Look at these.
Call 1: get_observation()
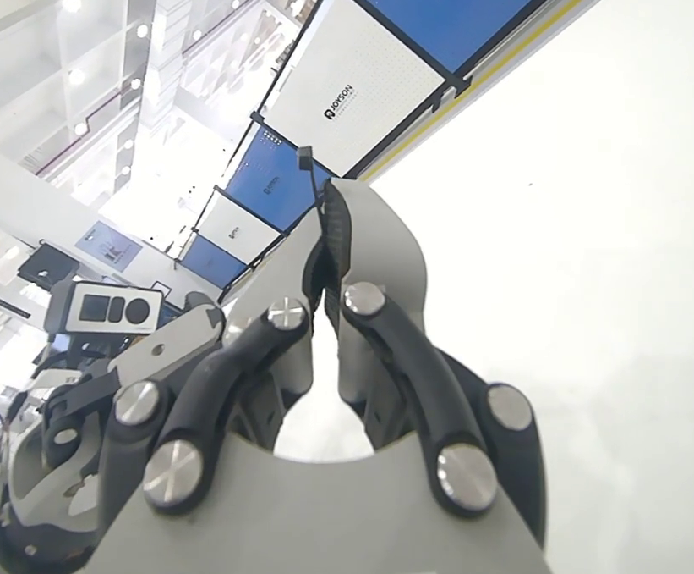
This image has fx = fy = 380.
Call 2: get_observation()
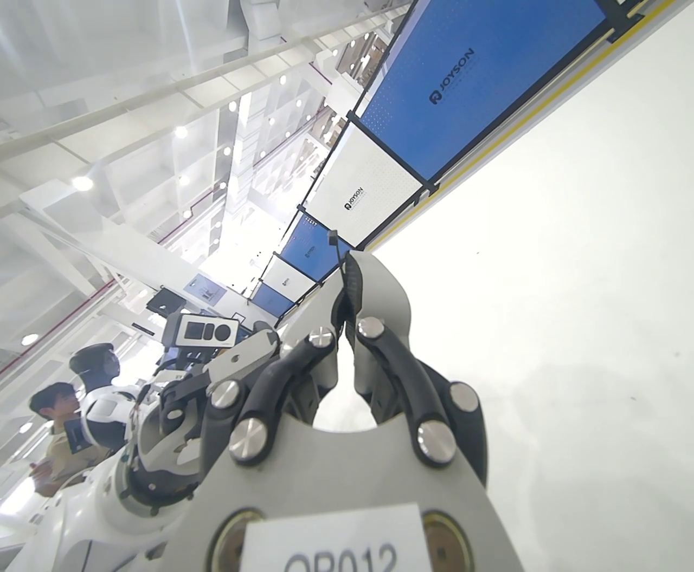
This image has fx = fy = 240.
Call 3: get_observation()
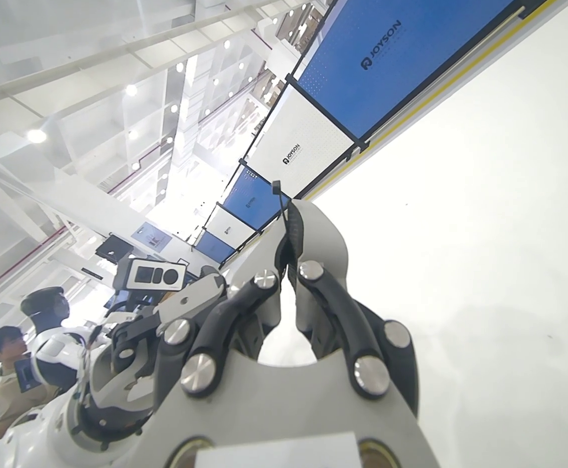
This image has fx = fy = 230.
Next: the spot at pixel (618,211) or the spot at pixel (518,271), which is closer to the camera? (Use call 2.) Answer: spot at pixel (618,211)
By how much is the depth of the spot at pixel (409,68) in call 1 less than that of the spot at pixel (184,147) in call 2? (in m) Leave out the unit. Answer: 1.92
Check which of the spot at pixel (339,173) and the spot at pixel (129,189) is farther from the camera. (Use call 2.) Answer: spot at pixel (129,189)
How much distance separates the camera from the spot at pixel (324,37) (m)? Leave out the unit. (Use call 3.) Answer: 1.51
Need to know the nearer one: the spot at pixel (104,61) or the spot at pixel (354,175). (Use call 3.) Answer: spot at pixel (354,175)
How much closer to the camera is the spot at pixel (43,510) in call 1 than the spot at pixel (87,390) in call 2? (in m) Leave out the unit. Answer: 0.92
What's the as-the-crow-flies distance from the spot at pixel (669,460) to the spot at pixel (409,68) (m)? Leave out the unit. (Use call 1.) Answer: 2.16
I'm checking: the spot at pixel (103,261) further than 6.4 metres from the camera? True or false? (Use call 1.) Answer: False
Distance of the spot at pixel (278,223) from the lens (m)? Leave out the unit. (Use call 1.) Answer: 3.19
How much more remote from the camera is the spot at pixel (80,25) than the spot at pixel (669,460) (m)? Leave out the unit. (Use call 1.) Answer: 3.28
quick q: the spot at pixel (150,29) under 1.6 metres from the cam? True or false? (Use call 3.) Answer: False
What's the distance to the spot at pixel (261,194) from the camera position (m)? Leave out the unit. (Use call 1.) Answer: 2.97
